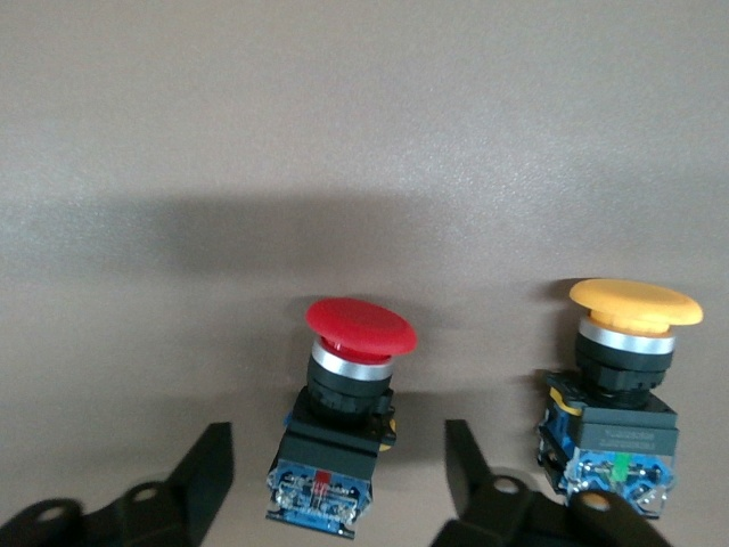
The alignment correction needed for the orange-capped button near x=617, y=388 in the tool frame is 93 mm right and 25 mm up.
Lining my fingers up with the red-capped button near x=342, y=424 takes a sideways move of 2 mm right.
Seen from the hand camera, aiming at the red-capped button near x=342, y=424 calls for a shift up.
